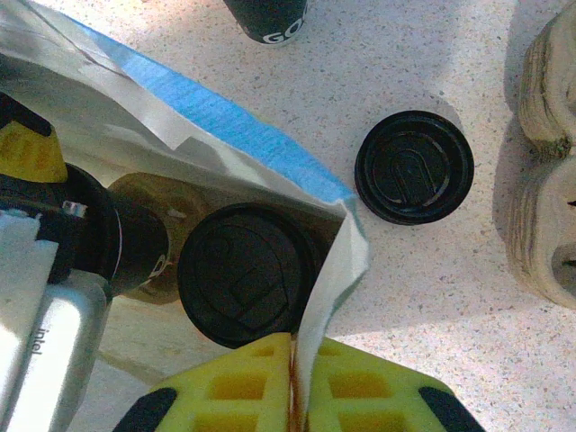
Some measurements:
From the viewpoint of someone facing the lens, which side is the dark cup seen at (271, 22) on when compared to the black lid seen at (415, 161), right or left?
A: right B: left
A
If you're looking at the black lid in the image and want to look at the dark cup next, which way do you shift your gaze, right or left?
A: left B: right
A
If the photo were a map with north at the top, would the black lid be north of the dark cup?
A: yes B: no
B
